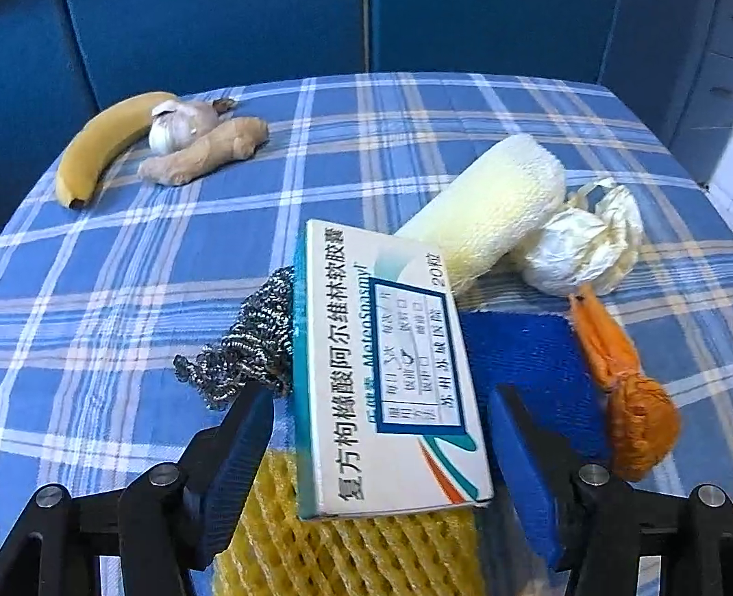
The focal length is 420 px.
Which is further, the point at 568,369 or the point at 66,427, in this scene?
the point at 66,427

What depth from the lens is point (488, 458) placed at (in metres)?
0.113

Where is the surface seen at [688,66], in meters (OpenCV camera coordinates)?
(0.756, -0.538, 0.665)

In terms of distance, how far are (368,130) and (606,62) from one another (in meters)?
0.656

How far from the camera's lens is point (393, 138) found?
0.882ft

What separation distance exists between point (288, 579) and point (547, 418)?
0.298 ft

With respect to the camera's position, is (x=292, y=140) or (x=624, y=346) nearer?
(x=624, y=346)

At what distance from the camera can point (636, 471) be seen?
0.320ft

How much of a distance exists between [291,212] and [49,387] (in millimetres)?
161

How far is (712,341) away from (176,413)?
0.254m

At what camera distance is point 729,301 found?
17.6 cm

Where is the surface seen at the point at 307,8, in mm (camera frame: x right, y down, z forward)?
(-78, -360, 437)

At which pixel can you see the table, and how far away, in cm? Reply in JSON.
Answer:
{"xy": [49, 291], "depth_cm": 20.1}

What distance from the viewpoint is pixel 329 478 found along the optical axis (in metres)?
0.093

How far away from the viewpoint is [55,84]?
379mm

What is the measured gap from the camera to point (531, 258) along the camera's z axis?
0.546 ft

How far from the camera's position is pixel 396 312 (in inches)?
4.86
